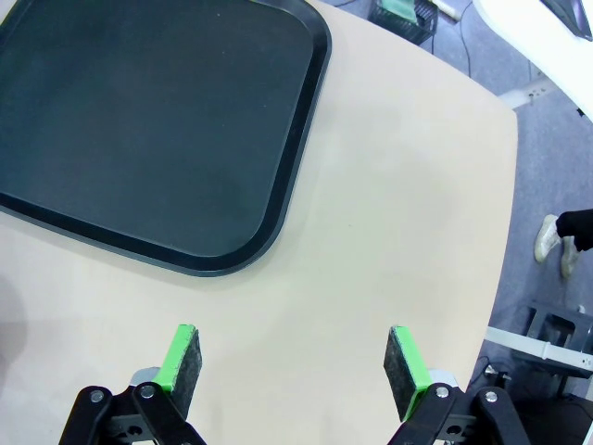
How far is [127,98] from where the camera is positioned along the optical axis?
0.24 meters

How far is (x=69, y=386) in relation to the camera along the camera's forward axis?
22.0 cm

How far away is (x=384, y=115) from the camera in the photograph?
294 millimetres

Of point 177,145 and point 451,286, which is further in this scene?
point 451,286

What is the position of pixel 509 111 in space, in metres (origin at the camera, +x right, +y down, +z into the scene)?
(0.264, -0.147, 0.341)

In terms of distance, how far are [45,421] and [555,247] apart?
205.5cm

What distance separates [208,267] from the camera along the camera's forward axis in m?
0.24

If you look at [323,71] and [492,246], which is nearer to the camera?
[323,71]

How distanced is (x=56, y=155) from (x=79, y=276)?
10.3 cm

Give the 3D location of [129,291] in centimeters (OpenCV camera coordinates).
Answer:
(-13.3, 4.9, 23.8)

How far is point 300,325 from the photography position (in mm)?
270

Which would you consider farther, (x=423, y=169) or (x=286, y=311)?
(x=423, y=169)

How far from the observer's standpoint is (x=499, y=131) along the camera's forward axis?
33.4 centimetres

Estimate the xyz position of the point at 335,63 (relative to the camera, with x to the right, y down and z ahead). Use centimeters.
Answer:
(3.5, -15.5, 28.4)

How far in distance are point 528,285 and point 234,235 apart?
1671mm

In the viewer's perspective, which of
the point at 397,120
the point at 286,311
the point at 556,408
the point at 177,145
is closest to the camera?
the point at 177,145

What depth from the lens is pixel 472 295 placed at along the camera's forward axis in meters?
0.32

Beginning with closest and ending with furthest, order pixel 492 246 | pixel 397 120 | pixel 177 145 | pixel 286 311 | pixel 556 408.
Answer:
pixel 177 145, pixel 286 311, pixel 397 120, pixel 492 246, pixel 556 408

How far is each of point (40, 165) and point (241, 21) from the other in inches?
8.57

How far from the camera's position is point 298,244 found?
0.27m

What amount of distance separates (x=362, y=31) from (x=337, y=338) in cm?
29.6

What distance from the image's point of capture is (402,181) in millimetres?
296

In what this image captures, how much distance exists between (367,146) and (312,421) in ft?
0.84
